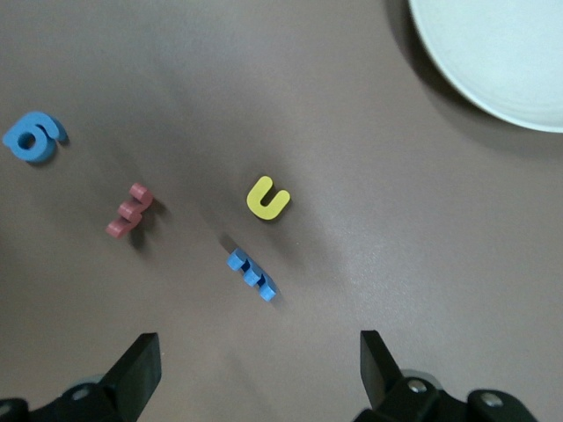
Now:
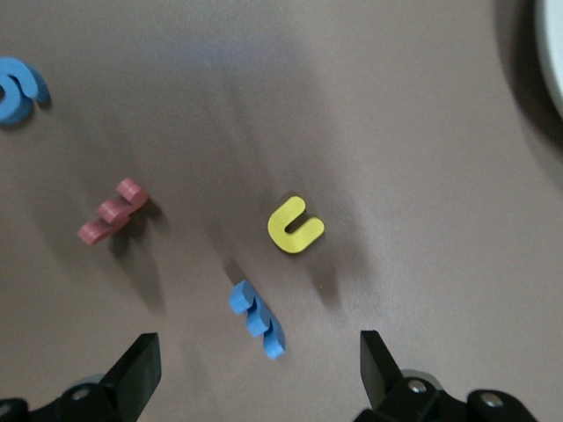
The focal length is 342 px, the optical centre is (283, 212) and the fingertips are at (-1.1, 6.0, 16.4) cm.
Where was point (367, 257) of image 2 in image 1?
[328, 213]
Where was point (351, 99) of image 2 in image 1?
[293, 96]
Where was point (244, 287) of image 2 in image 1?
[238, 252]
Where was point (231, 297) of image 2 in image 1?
[228, 260]
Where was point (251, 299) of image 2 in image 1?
[243, 259]
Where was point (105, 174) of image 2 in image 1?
[117, 186]
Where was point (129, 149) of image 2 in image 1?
[133, 163]
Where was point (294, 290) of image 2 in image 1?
[276, 249]
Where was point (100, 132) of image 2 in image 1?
[109, 155]
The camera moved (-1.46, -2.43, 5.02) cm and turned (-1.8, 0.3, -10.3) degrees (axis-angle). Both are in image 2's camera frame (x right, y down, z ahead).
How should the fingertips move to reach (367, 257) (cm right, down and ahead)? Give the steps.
In image 1: (328, 213)
Lens distortion: small
Without the rotation = (328, 213) rotated by (1.8, -0.3, 10.3) degrees = (326, 210)
Disparity in y = 210 - 257 = -47 px
Pixels from centre = 210 - 212 = -2 px
Depth = (focal length * move down - pixels from centre * move ahead) / disparity = (342 * (-2.43) - (-2) * 5.02) / (-47) = (-831.06 - (-10.04)) / (-47) = -821.02 / (-47) = 17.5 cm
Right of the camera = (x - centre x) * depth / focal length = (367 - 283) * 17.5 / 342 = 4.3 cm
Down from the camera = (y - centre y) * depth / focal length = (257 - 212) * 17.5 / 342 = 2.3 cm
Offset = (right, down, depth) - fingertips = (4.3, 2.3, 17.5) - (-1.1, 6.0, 16.4) = (5.4, -3.7, 1.1) cm
If I closed now, would that point be between the fingertips? no
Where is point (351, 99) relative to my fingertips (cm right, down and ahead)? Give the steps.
In image 1: (293, 96)
Lens distortion: small
Without the rotation = (293, 96) rotated by (1.8, -0.3, 10.3) degrees = (313, 88)
Disparity in x = 313 - 351 = -38 px
Pixels from centre = 313 - 283 = 30 px
Depth = (focal length * move right - pixels from centre * move ahead) / disparity = (342 * (-1.46) - 30 * 5.02) / (-38) = (-499.32 - 150.6) / (-38) = -649.92 / (-38) = 17.1 cm
Right of the camera = (x - centre x) * depth / focal length = (351 - 283) * 17.1 / 342 = 3.4 cm
Down from the camera = (y - centre y) * depth / focal length = (99 - 212) * 17.1 / 342 = -5.7 cm
Offset = (right, down, depth) - fingertips = (3.4, -5.7, 17.1) - (-1.1, 6.0, 16.4) = (4.5, -11.7, 0.7) cm
If I closed now, would that point be between the fingertips? no
